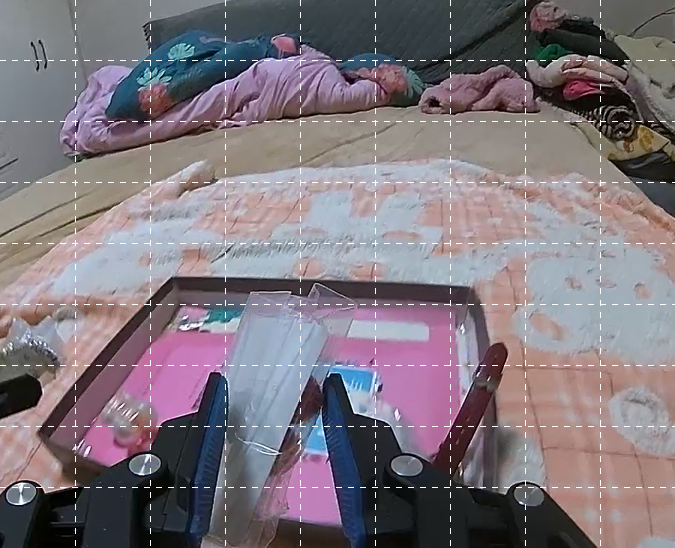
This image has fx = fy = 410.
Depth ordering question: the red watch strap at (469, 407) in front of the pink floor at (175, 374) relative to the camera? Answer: Yes.
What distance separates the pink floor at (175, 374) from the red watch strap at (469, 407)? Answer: 9.6 inches.
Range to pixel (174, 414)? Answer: 11.5 inches.
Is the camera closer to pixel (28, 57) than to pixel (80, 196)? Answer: No.
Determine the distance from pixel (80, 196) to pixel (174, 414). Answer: 36.6 inches.
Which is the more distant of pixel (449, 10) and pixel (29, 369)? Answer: Pixel (449, 10).
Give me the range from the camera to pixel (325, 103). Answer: 55.2 inches.
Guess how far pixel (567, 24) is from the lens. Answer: 54.8 inches.
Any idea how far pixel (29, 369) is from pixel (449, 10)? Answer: 82.5 inches.
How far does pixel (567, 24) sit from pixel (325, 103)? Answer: 47.7 inches.
